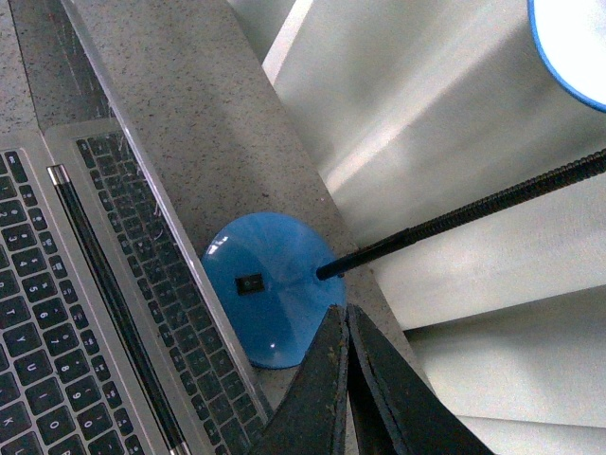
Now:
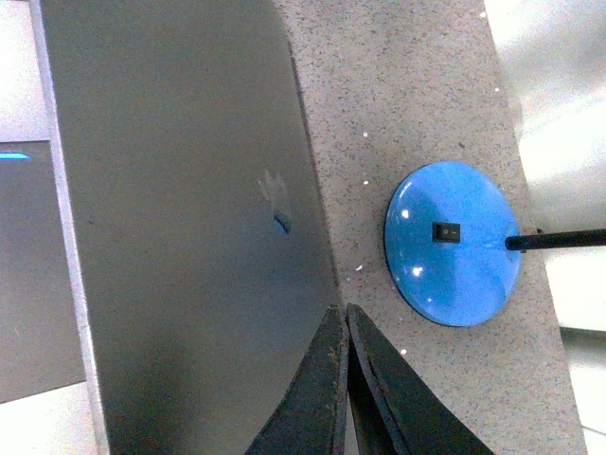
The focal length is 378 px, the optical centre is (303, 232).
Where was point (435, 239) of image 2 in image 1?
[240, 293]
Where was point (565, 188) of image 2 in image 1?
[367, 208]
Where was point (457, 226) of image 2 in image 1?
[258, 275]
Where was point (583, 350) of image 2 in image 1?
[429, 344]
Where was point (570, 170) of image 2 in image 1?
[363, 193]
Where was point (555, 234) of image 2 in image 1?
[345, 257]
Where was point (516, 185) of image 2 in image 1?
[329, 216]
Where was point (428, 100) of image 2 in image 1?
[221, 162]
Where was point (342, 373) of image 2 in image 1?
on the gripper
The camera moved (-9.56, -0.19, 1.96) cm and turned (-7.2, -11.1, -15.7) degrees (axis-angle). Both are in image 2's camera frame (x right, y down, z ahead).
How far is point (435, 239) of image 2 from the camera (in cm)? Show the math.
Same point in image 1: (240, 293)
Lens distortion: small
Without the rotation = (240, 293) rotated by (7.2, 11.1, 15.7) degrees = (306, 236)
Shift in x = 306 - 435 = -129 px
Pixels from centre = 306 - 303 = 3 px
Depth = (focal length * move right - pixels from centre * move ahead) / shift = (378 * (-9.56) - 3 * 1.96) / (-129) = (-3613.68 - 5.88) / (-129) = -3619.56 / (-129) = 28.1 cm
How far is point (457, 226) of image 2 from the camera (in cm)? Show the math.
Same point in image 1: (258, 275)
Lens distortion: small
Without the rotation = (258, 275) rotated by (7.2, 11.1, 15.7) degrees = (327, 224)
Shift in x = 327 - 457 = -130 px
Pixels from centre = 327 - 303 = 24 px
Depth = (focal length * move right - pixels from centre * move ahead) / shift = (378 * (-9.56) - 24 * 1.96) / (-130) = (-3613.68 - 47.04) / (-130) = -3660.72 / (-130) = 28.2 cm
